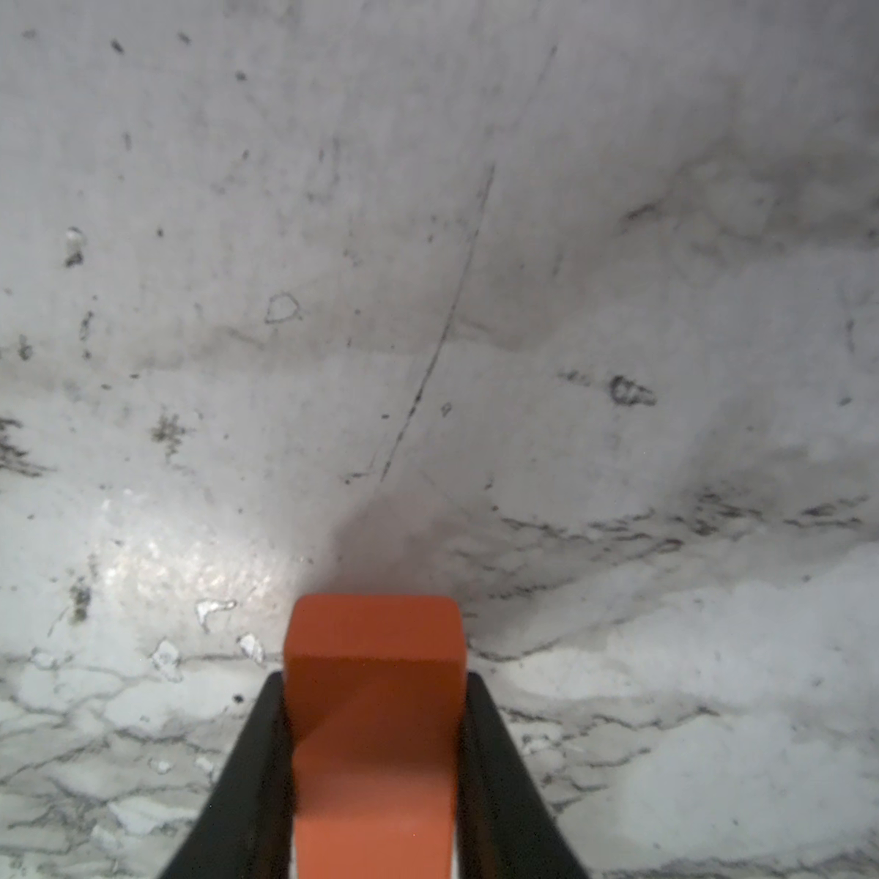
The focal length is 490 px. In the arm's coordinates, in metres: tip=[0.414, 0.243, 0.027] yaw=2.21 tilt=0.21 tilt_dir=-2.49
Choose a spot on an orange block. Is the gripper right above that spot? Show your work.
Orange block: pixel (373, 651)
Where the gripper would land: (374, 702)
Offset right in the image ~ 0.000 m
Offset up in the image ~ 0.019 m
Image right, in the arm's axes = (cos(yaw), sin(yaw)) = (cos(2.21), sin(2.21)) = (-0.597, 0.803)
Image up, in the arm's axes = (-sin(yaw), cos(yaw)) = (-0.803, -0.597)
Move = offset right * image right + offset up * image up = 0.000 * (-0.597, 0.803) + 0.019 * (-0.803, -0.597) = (-0.015, -0.011) m
Target = tip + move = (0.414, 0.243) + (-0.015, -0.011) = (0.399, 0.232) m
Length of the move = sqrt((-0.015)**2 + (-0.011)**2) = 0.019 m
Lined up (within 0.02 m)? 0.019 < 0.02, so yes
